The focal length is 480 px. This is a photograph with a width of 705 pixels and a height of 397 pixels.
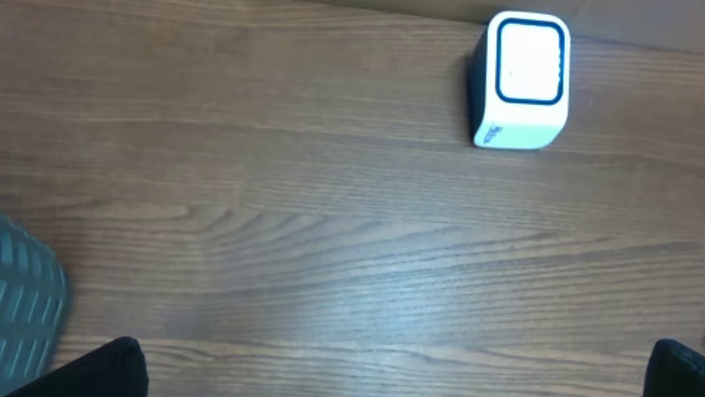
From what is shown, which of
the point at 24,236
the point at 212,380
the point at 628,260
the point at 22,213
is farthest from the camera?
the point at 628,260

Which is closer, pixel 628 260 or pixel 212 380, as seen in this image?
pixel 212 380

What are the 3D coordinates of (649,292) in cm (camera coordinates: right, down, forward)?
(31.9, 10.2, 48.9)

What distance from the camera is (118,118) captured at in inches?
19.54

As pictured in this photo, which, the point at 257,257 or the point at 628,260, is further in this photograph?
the point at 628,260

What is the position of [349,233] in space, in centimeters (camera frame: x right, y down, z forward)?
(-0.2, 3.5, 48.1)

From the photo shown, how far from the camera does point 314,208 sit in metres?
0.485

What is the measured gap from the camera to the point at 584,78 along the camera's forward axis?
56.5 centimetres

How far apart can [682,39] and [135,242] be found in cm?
67.5

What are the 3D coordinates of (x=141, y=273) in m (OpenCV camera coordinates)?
(-0.191, 0.069, 0.453)

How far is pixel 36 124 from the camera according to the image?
48.7cm

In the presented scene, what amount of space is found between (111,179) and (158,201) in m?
0.050

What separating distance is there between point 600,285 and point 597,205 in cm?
8.9

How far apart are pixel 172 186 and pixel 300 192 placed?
12.3 centimetres

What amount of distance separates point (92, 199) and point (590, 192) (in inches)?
20.21

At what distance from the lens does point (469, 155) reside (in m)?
0.519

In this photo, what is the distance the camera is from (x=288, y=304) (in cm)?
45.5

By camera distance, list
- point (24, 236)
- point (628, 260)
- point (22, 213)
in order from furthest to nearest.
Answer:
point (628, 260) > point (22, 213) > point (24, 236)

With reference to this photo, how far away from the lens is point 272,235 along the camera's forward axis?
0.474 metres

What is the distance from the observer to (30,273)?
348mm

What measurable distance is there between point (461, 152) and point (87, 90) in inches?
15.38

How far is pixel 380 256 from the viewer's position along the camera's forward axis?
477mm

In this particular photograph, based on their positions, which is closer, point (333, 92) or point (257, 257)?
point (257, 257)
